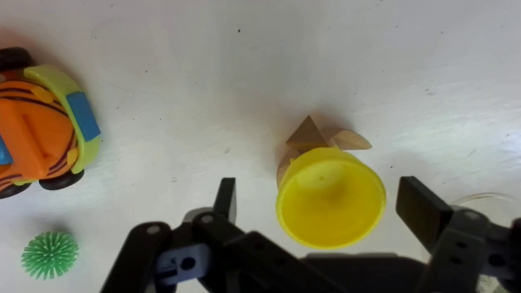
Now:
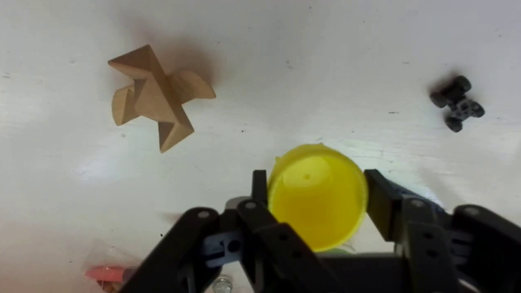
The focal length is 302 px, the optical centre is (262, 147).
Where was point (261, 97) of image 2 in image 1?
[404, 129]
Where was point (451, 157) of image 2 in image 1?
out of view
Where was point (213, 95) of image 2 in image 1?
[370, 146]
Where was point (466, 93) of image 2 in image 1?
out of view
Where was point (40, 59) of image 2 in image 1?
[201, 157]
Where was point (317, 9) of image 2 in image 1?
[447, 32]
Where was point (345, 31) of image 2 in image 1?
[480, 42]
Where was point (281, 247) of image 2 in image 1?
on the gripper
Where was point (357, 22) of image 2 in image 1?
[491, 30]
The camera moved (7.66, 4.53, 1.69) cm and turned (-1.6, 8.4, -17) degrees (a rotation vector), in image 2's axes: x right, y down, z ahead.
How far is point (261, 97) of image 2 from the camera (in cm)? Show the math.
Same point in image 1: (404, 129)
Lens distortion: small
With the camera's turn undone = (404, 129) rotated by (1.6, -8.4, 17) degrees = (354, 156)
Disparity in x = 354 - 261 = 93 px
Pixels from centre = 354 - 262 = 92 px
Depth = (focal length * move right - pixels from centre * move ahead) / disparity = (302 * 7.66 - 92 * 1.69) / 93 = (2313.32 - 155.48) / 93 = 2157.84 / 93 = 23.2 cm
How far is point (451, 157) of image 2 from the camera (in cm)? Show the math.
Same point in image 1: out of view, so can't triangulate
Estimated depth: about 25.4 cm
